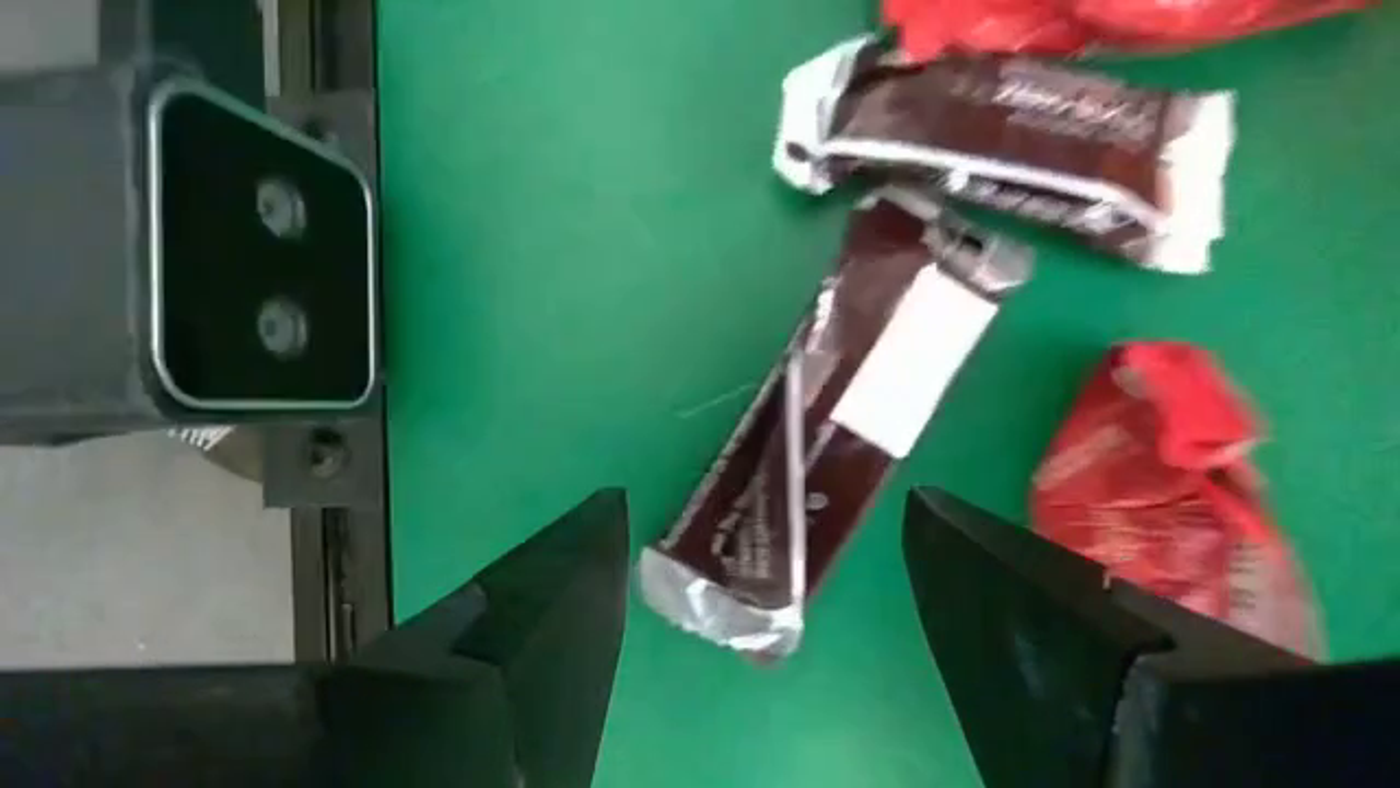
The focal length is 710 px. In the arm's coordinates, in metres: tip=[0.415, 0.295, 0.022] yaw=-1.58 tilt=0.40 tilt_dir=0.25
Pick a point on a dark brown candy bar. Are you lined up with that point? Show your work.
Dark brown candy bar: at (821, 447)
Where the gripper would land: (780, 509)
Gap right in the picture ≈ 0.007 m
Gap up in the picture ≈ 0.010 m
Picture right, in the arm's axes = (cos(yaw), sin(yaw)) = (cos(-1.58), sin(-1.58)) = (-0.009, -1.000)
Picture up, in the arm's axes = (-sin(yaw), cos(yaw)) = (1.000, -0.009)
Move = gap right * picture right + gap up * picture up = 0.007 * (-0.009, -1.000) + 0.010 * (1.000, -0.009) = (0.010, -0.007) m
Goal = tip + move = (0.415, 0.295) + (0.010, -0.007) = (0.425, 0.288) m
Length of the move = sqrt(0.010^2 + (-0.007)^2) = 0.012 m
Lined up (within 0.02 m)? 0.012 < 0.02, so yes
